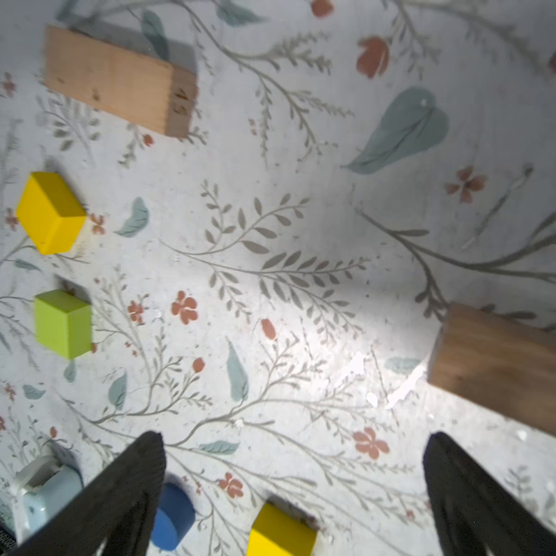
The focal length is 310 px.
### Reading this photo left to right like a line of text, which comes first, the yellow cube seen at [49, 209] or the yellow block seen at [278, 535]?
The yellow cube.

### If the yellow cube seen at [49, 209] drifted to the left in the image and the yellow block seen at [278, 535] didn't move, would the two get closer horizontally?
No.

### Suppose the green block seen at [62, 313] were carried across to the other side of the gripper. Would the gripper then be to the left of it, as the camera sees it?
Yes.

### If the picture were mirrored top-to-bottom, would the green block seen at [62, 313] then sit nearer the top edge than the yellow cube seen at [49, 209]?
Yes.

